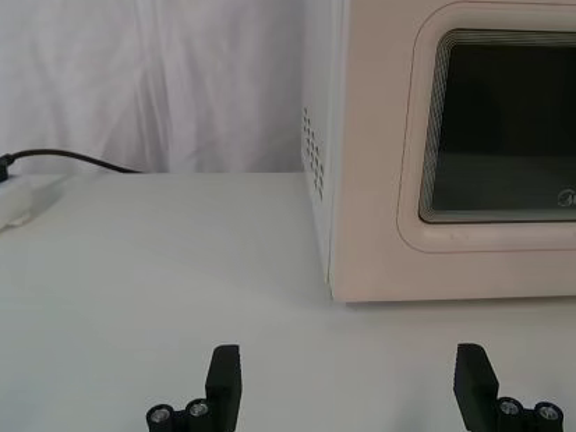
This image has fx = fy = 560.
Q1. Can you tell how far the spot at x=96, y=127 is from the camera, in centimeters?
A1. 66.7 cm.

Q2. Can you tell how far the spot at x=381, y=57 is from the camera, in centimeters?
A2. 30.5 cm.

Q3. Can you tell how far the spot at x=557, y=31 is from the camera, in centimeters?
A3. 30.5 cm.

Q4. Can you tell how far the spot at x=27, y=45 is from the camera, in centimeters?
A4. 62.2 cm.

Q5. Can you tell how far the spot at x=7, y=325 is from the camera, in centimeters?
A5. 38.2 cm.

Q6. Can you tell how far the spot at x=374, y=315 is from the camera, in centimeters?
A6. 39.2 cm.

